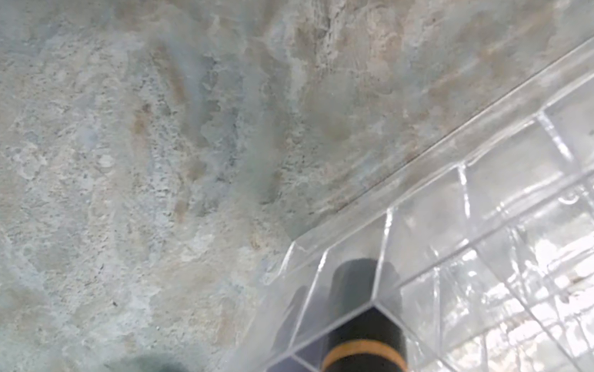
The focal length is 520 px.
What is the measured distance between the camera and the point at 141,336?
0.750ft

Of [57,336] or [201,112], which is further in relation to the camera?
[57,336]

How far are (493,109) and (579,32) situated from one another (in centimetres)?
3.3

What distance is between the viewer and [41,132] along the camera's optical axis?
20.2 cm

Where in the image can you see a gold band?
(366, 348)

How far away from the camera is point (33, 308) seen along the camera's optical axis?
236 mm

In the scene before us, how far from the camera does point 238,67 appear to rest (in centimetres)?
17.4

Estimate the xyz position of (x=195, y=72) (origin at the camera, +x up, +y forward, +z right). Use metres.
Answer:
(0.036, 0.178, -0.033)

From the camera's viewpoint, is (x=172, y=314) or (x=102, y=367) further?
(x=102, y=367)

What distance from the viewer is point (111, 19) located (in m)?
0.178

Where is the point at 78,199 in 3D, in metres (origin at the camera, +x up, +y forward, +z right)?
(-0.004, 0.209, -0.081)

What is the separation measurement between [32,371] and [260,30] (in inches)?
7.14

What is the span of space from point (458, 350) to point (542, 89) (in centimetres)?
9.6

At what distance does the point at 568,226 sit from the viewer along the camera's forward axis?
16.5cm

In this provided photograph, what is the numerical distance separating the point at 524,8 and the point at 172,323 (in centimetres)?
17.3

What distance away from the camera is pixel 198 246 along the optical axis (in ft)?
0.672

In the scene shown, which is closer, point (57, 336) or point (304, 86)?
point (304, 86)

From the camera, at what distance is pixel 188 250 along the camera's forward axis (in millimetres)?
207
